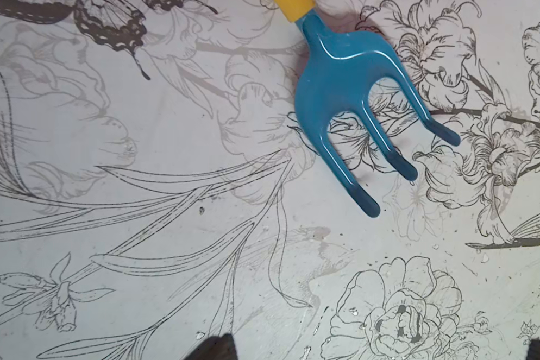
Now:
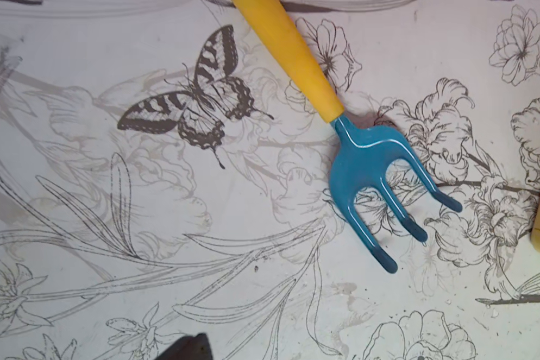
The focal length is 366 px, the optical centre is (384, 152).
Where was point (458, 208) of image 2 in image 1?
[454, 142]
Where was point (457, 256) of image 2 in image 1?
[448, 196]
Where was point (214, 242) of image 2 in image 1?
[142, 177]
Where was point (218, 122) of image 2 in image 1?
[136, 12]
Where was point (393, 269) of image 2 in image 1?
[374, 211]
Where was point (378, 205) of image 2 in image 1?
[358, 135]
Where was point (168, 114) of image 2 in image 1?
out of view
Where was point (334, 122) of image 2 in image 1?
[301, 23]
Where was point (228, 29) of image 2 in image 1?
out of view
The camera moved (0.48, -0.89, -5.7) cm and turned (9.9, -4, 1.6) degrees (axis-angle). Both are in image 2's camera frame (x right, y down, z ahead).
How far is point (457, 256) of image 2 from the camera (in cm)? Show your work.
Match in image 1: (448, 196)
Lens distortion: small, but non-square pixels can throw off triangulation
Depth by eye ≈ 30.9 cm
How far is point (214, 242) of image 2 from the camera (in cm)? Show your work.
Match in image 1: (142, 177)
Lens distortion: small, but non-square pixels can throw off triangulation
Depth by eye ≈ 25.0 cm
